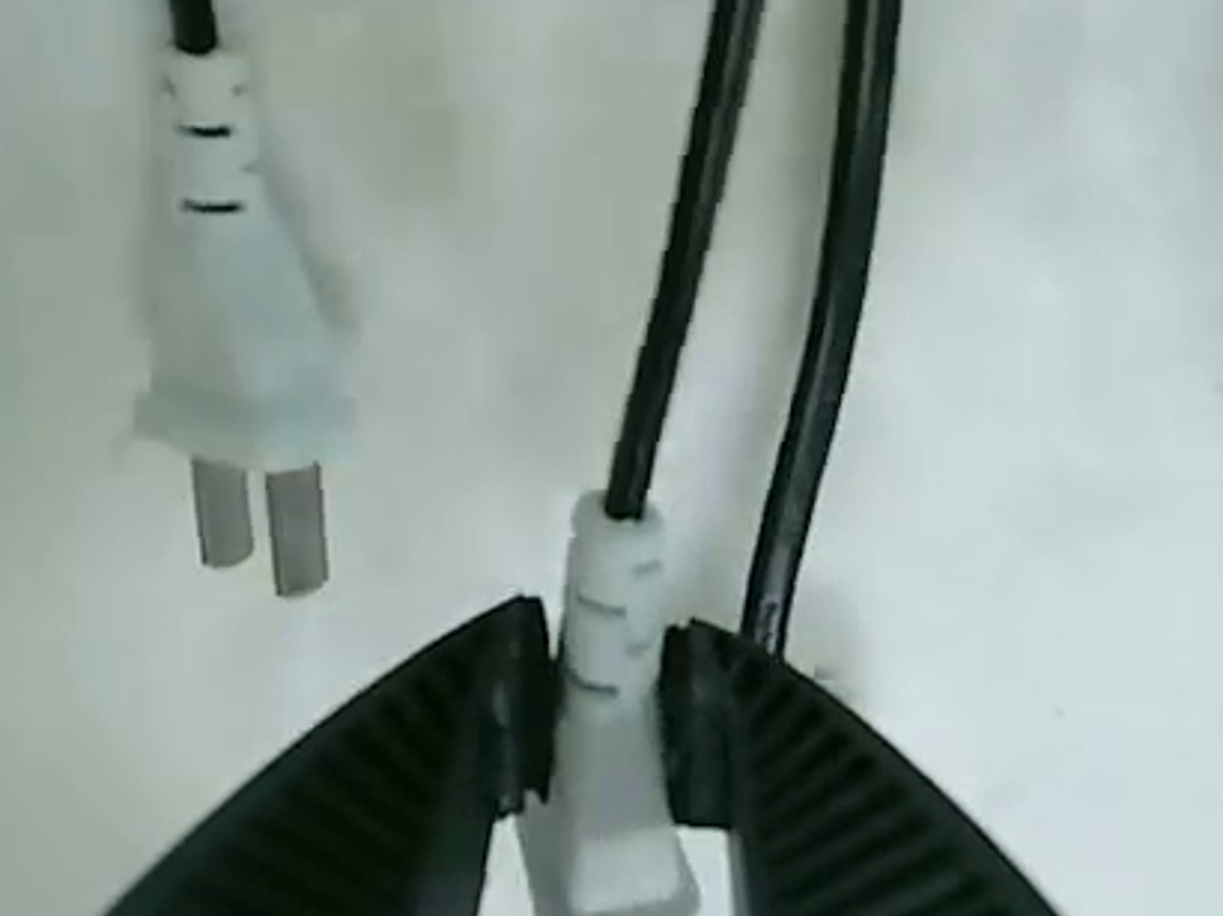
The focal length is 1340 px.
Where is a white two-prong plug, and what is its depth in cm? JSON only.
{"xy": [246, 398], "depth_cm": 13.5}
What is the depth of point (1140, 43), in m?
0.12
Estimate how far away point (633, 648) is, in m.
0.12
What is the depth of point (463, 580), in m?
0.16
